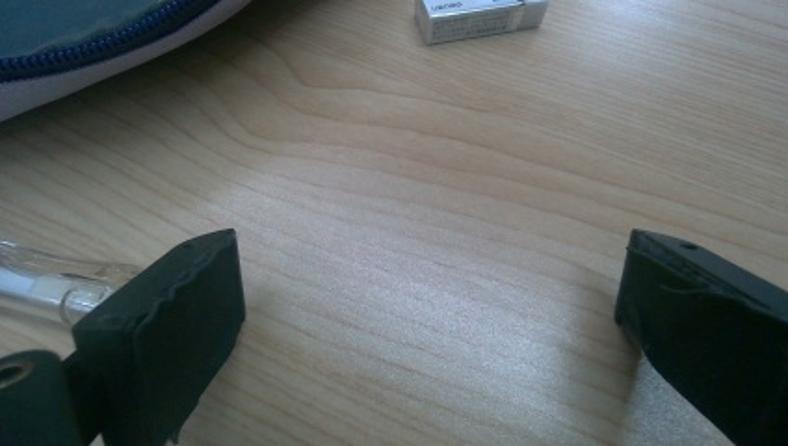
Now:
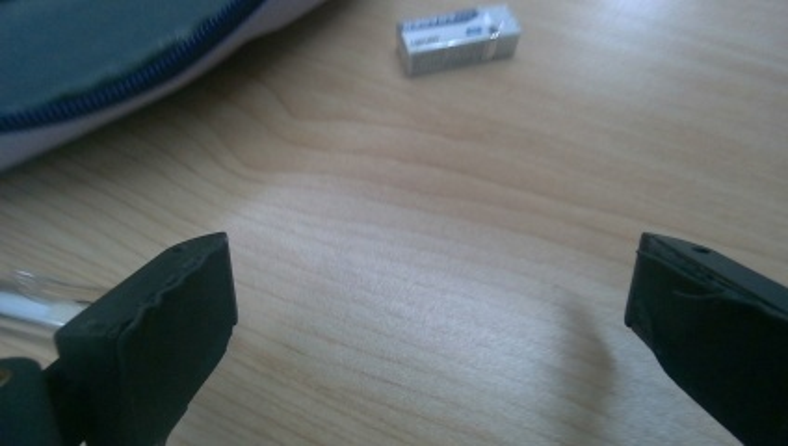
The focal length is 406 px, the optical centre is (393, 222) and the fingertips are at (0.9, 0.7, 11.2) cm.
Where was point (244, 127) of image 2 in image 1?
[249, 93]
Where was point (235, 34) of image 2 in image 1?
out of view
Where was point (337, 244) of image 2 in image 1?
[350, 219]
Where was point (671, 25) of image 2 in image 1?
out of view
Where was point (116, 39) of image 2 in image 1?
out of view
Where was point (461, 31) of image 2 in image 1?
out of view
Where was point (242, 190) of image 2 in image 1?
[247, 160]
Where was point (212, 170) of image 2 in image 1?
[214, 137]
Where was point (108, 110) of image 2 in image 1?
[100, 66]
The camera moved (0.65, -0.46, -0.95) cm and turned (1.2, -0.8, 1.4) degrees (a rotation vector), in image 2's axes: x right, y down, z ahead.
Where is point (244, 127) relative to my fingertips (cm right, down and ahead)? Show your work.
Match in image 1: (249, 93)
Lens distortion: small
Corrected for the turn = (249, 93) rotated by (-1.2, 0.8, -1.4) degrees = (253, 106)
Disparity in y = 106 - 127 = -21 px
Pixels from centre = 106 - 222 = -116 px
Depth = (focal length × move down - pixels from centre × move ahead) / disparity = (406 × (-0.46) - (-116) × (-0.95)) / (-21) = (-186.76 - 110.2) / (-21) = -296.96 / (-21) = 14.1 cm
Right of the camera = (x - centre x) × depth / focal length = (244 - 393) × 14.1 / 406 = -5.2 cm
Down from the camera = (y - centre y) × depth / focal length = (127 - 222) × 14.1 / 406 = -3.3 cm
From the fingertips = (right, down, depth) - fingertips = (-5.2, -3.3, 14.1) - (0.9, 0.7, 11.2) = (-6.1, -4.0, 2.9) cm
Would closing now pinch that exact spot? no
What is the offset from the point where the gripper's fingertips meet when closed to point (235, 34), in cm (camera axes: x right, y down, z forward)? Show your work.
Match in image 1: out of view, so can't triangulate
Depth by eye ≈ 12.6 cm
Right of the camera = (x - centre x) × depth / focal length = (235 - 393) × 12.6 / 406 = -4.9 cm
Down from the camera = (y - centre y) × depth / focal length = (34 - 222) × 12.6 / 406 = -5.8 cm
From the fingertips = (right, down, depth) - fingertips = (-4.9, -5.8, 12.6) - (0.9, 0.7, 11.2) = (-5.8, -6.5, 1.4) cm
Would closing now pinch that exact spot? no
